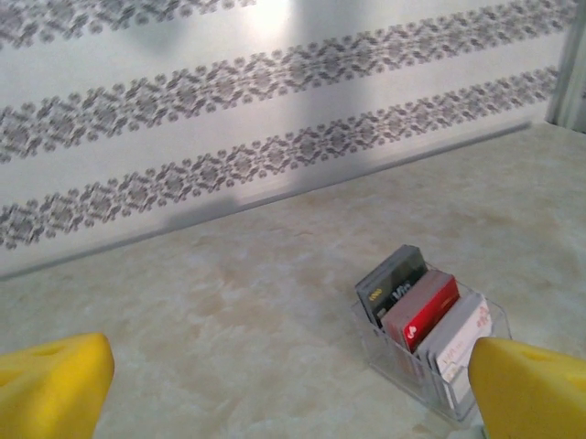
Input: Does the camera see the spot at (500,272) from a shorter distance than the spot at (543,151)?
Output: yes
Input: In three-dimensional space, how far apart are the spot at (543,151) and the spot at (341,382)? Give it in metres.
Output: 0.593
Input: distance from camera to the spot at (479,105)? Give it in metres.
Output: 0.717
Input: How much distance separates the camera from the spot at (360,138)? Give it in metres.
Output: 0.668
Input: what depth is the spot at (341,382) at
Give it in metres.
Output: 0.340
